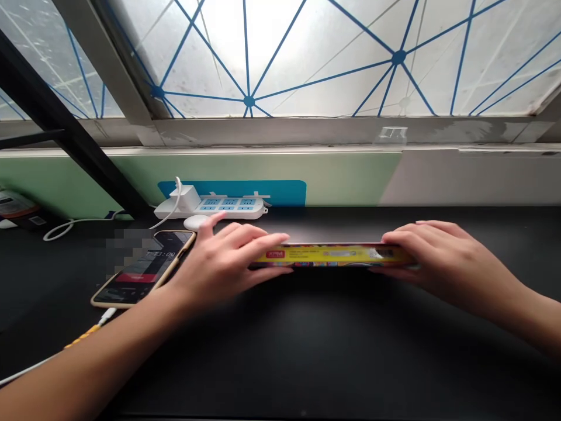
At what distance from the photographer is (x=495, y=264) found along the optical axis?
0.553 ft

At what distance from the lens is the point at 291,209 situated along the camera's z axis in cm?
48.2

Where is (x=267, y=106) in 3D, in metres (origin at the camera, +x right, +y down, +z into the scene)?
(-0.026, -0.277, 0.367)

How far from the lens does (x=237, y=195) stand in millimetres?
458

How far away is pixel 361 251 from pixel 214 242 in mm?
175

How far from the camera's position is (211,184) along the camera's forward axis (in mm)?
440

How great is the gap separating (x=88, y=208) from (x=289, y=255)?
72.1cm

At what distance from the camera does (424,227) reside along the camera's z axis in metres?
0.201

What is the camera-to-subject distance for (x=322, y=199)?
1.464 feet

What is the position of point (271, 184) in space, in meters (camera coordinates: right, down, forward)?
(-0.021, -0.082, 0.433)

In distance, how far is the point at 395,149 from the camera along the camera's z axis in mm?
359

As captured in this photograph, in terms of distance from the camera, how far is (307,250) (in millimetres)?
234

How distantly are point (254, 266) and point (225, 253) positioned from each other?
69 millimetres

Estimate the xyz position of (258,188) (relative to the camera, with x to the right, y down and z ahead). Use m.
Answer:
(-0.053, -0.069, 0.443)

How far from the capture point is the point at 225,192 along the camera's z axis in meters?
0.454
